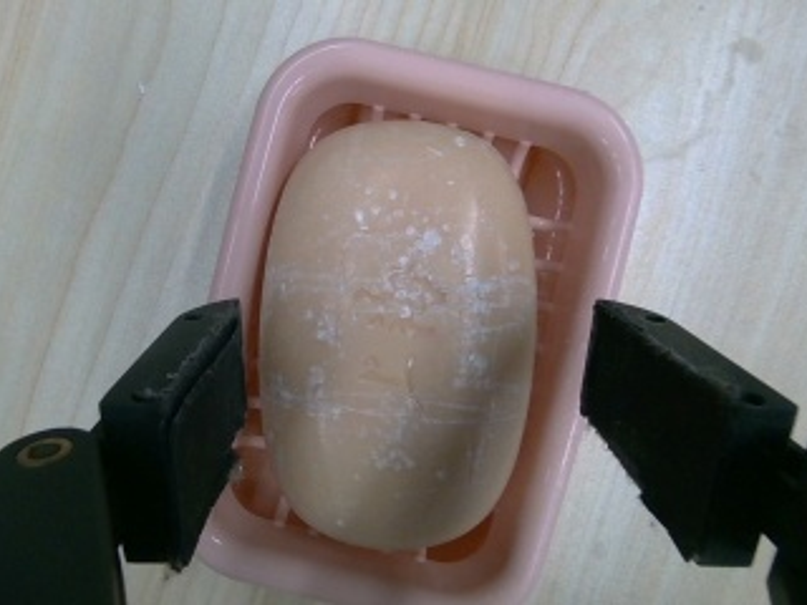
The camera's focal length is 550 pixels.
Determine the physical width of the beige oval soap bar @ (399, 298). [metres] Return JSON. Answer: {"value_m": 0.054}
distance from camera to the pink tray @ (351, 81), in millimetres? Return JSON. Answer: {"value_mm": 119}
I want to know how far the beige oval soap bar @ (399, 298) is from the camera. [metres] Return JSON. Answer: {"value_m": 0.105}
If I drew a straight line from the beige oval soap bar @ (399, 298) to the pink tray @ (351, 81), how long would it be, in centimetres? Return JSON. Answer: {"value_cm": 5.0}
